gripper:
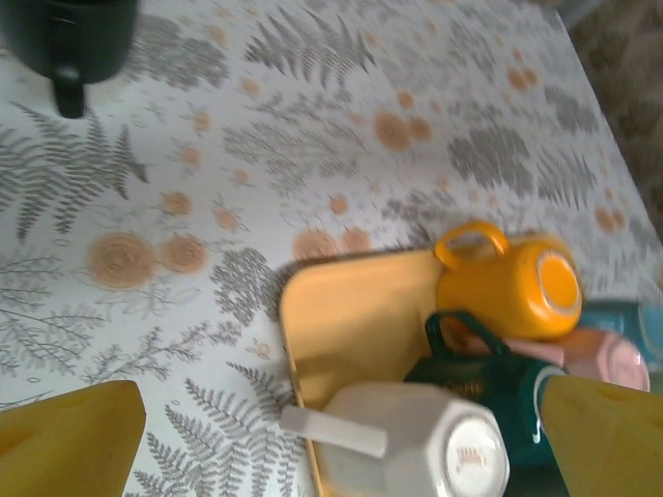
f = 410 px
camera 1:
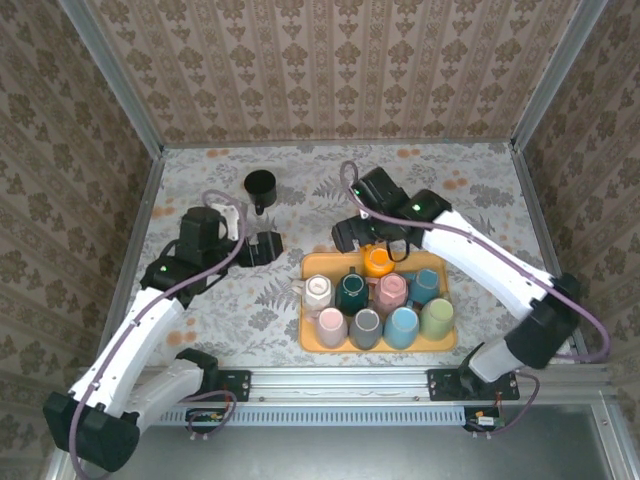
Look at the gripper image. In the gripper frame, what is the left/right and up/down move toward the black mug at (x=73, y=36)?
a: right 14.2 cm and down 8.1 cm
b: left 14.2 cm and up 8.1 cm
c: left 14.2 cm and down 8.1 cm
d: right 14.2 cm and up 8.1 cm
b
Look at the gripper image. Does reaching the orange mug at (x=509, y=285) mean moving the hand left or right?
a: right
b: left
a
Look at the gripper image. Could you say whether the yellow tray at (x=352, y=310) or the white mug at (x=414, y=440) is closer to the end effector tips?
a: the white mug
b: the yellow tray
a
